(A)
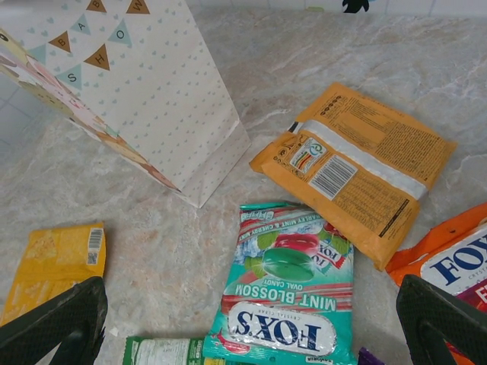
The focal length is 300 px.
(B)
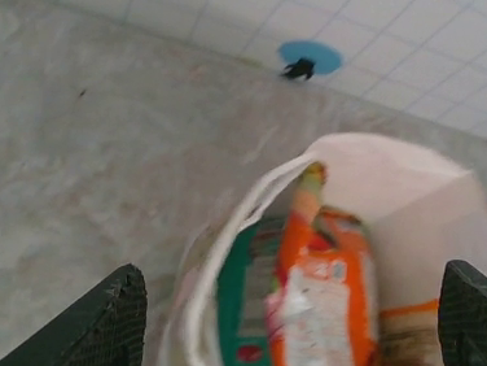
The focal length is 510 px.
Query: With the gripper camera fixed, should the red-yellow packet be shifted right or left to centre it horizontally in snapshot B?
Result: Left
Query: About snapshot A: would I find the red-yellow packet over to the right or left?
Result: Left
